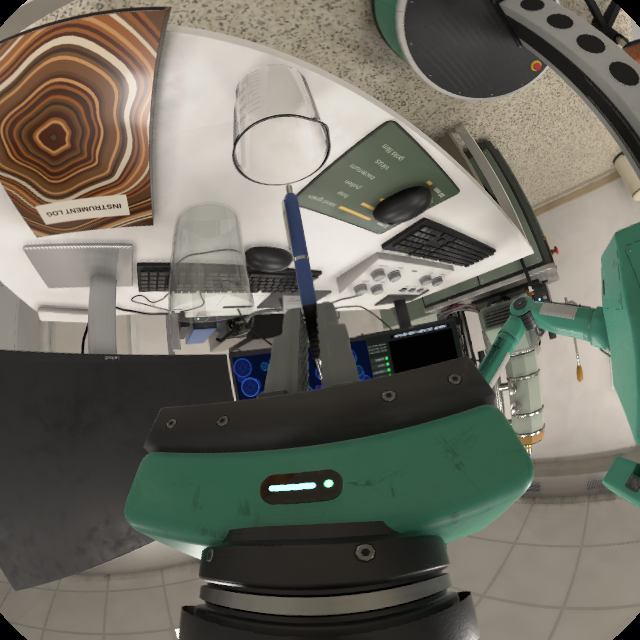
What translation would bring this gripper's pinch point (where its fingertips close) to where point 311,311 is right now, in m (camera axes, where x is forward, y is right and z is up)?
(-0.004, 0.000, 0.004)

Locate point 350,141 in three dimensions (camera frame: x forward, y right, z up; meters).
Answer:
(0.257, 0.036, 0.210)

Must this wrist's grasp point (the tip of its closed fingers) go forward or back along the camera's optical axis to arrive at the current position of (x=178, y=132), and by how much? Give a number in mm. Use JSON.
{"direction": "forward", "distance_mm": 23}

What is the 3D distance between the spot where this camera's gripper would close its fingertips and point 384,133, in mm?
244

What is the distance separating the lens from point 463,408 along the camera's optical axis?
0.197ft

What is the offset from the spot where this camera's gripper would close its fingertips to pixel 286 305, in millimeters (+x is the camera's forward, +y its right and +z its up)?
(634, -98, 44)

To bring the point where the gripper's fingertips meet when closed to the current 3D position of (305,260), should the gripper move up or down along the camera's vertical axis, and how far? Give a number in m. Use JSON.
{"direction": "up", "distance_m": 0.037}

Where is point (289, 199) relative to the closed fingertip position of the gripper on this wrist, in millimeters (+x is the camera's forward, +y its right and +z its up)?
(1, -16, 82)

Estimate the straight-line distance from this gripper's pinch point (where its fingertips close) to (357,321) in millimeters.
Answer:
3463

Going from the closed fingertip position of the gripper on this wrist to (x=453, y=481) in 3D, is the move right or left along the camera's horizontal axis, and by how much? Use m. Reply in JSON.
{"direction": "right", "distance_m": 0.033}

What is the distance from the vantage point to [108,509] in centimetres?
24.2

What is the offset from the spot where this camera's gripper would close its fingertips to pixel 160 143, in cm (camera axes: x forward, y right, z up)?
(2.7, -16.0, 18.2)

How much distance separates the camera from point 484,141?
3.225ft

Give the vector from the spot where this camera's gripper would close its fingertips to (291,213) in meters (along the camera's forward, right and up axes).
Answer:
(0.000, -0.014, 0.071)

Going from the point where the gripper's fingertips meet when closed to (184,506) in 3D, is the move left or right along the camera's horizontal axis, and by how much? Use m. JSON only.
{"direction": "left", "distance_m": 0.028}

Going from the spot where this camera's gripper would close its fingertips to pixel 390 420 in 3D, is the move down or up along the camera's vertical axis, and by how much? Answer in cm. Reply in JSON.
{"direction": "down", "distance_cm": 2.7}

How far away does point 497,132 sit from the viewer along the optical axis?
3.066 feet

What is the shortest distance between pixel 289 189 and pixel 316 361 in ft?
0.394
